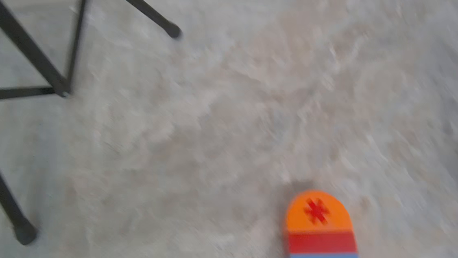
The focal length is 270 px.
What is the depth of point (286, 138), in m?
0.332
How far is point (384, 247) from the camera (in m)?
0.279
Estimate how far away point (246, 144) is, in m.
0.331
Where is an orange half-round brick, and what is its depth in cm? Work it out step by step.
Pixel: (317, 211)
Edge pixels: (288, 211), (346, 211)
Span in the image = 346 − 288 = 58 px
True span ≈ 5.9 cm
Distance = focal length × true span ÷ span in the image = 270 × 5.9 ÷ 58 = 27.5 cm
